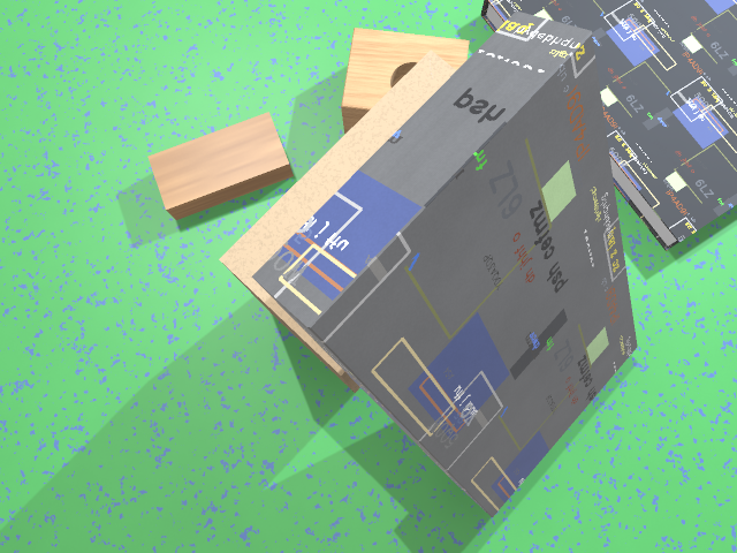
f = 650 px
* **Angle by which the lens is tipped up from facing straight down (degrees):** 13
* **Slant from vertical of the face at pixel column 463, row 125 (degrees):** 60
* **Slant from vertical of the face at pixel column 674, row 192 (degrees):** 90
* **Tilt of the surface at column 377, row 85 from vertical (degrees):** 90
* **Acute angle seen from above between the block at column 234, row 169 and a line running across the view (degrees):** 22
